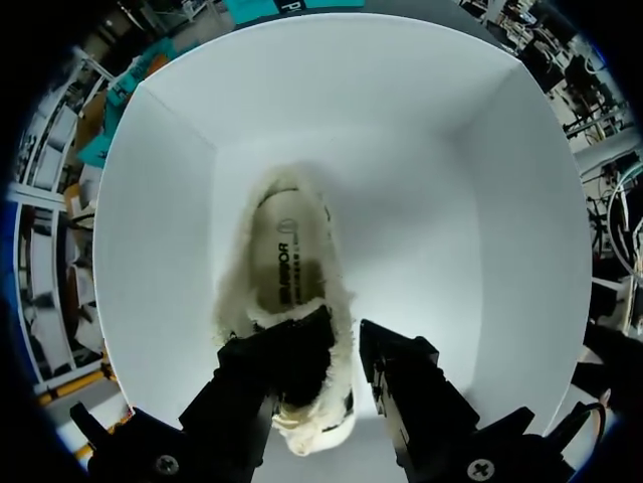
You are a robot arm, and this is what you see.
Between the white shoebox at (502,201) and the spot at pixel (148,215), the nearer to the camera turns out to be the spot at pixel (148,215).
The nearer to the camera, of the spot at pixel (177,398) and the spot at pixel (334,203), is the spot at pixel (177,398).
The actual distance between the spot at pixel (148,215) and the white shoebox at (502,201) is close to 297 millimeters.
From where the picture was taken, the spot at pixel (421,135) is about 198 millimeters away.
